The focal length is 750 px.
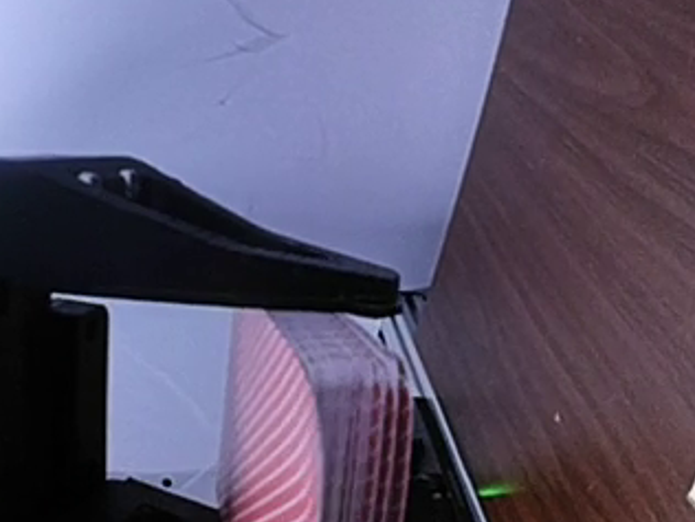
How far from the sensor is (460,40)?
0.53 m

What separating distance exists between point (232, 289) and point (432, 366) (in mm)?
441

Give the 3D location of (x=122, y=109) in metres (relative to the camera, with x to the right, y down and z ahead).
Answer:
(-0.165, -0.110, 0.521)

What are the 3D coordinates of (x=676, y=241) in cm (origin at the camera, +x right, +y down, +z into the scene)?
(14.1, -0.7, 30.0)

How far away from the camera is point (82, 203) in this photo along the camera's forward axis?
126mm

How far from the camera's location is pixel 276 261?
134 mm

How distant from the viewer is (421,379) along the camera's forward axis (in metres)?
0.57

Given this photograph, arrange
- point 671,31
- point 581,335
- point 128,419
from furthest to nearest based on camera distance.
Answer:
point 128,419
point 581,335
point 671,31

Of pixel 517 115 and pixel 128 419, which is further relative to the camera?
pixel 128 419

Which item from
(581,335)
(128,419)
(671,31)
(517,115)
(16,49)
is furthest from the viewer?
(128,419)

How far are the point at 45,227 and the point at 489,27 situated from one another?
0.46m

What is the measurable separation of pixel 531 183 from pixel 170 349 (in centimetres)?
36.4

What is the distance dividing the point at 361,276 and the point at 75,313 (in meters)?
0.07

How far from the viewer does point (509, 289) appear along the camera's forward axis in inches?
17.63

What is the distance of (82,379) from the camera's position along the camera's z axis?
0.572 ft

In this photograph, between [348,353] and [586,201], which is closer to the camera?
[348,353]

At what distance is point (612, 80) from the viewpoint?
35.1 centimetres

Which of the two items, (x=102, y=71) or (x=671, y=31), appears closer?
(x=671, y=31)

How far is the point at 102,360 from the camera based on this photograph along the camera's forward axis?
18.5cm

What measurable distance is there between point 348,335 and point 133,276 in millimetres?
40

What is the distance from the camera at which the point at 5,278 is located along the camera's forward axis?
0.13 m

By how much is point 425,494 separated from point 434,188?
0.788ft

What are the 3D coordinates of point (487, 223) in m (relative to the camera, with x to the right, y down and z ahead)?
(0.092, -0.024, 0.486)
